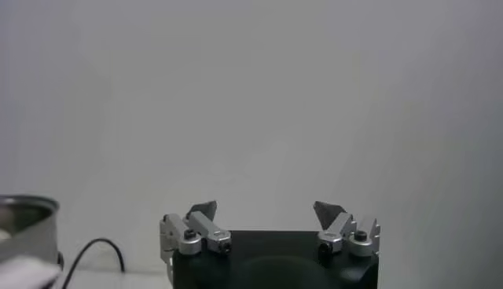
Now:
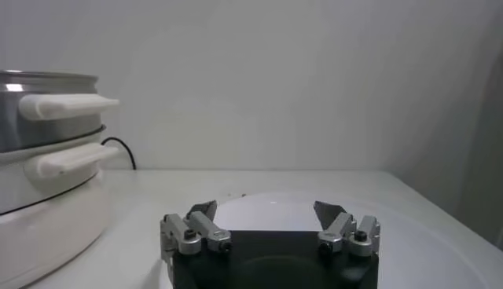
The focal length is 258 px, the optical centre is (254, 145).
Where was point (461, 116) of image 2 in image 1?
out of view
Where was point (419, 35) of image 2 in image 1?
[463, 127]
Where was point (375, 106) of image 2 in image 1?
[412, 209]
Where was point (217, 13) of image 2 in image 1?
[221, 103]
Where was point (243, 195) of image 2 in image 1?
out of view
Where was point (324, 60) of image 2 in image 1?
[345, 154]
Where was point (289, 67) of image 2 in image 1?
[304, 163]
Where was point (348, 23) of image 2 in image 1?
[373, 113]
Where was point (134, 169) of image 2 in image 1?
[122, 271]
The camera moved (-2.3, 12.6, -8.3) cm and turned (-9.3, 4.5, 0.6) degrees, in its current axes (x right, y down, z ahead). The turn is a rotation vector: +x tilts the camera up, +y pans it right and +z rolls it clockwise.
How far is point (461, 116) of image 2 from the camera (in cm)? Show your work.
Same point in image 1: out of view, so can't triangulate
Depth ≈ 59.0 cm
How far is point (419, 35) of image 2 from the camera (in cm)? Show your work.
Same point in image 1: (463, 127)
Lens distortion: small
Without the rotation = (463, 127) rotated by (9.3, -4.5, -0.6) degrees = (436, 84)
Parallax in y = 84 - 35 = 49 px
Pixels from centre = 84 - 145 = -61 px
Depth = (focal length * move down - pixels from centre * move ahead) / parallax = (258 * 12.6 - (-61) * (-8.3)) / 49 = (3250.8 - 506.3) / 49 = 2744.5 / 49 = 56.0 cm
